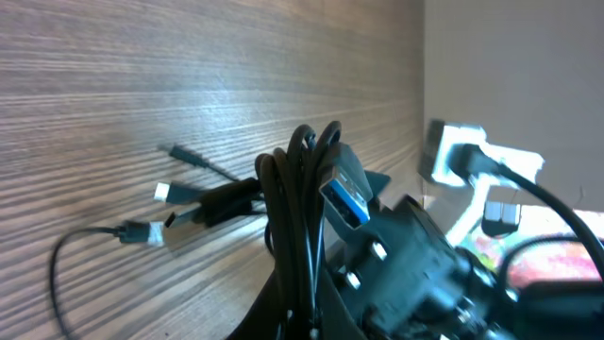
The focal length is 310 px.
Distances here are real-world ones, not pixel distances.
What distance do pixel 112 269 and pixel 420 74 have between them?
761 mm

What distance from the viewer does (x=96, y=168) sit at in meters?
0.210

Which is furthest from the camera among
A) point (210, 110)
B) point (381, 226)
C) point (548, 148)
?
point (548, 148)

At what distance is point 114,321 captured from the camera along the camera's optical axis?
0.746ft

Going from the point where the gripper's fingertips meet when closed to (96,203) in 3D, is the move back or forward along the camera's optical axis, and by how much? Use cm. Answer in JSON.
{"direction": "forward", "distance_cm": 11.6}

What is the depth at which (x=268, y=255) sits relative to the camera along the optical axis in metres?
0.362

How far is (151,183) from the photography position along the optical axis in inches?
9.53

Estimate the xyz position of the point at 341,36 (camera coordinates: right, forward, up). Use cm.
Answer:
(5.7, 44.9, 19.8)

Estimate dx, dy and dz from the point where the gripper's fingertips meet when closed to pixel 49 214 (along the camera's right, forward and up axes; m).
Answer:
(-0.159, 0.096, 0.006)

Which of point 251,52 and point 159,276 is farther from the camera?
point 251,52

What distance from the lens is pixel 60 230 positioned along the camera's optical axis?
19.7 centimetres

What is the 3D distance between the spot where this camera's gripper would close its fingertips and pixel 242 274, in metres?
0.255

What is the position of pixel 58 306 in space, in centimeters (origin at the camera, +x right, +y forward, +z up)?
(-16.0, 19.9, -8.9)

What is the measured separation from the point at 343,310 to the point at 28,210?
0.690 feet

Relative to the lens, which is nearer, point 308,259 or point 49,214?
point 308,259

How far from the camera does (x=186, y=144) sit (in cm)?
26.4

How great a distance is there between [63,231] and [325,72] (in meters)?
0.342

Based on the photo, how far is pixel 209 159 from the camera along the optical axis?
11.17 inches

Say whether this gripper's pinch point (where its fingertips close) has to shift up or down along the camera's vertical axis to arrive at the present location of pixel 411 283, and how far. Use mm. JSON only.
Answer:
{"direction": "down", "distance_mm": 26}

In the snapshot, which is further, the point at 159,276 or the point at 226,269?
the point at 226,269

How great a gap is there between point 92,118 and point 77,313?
134 mm

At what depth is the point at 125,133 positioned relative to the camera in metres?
0.224

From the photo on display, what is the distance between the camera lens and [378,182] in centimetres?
26.2

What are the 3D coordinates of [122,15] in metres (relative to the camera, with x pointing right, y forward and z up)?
(-0.128, 0.214, 0.110)

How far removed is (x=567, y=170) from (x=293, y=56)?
687 mm

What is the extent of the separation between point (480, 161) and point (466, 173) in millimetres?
10

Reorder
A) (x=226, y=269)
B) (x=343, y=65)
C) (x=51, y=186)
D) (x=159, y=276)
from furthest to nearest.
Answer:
(x=343, y=65), (x=226, y=269), (x=159, y=276), (x=51, y=186)
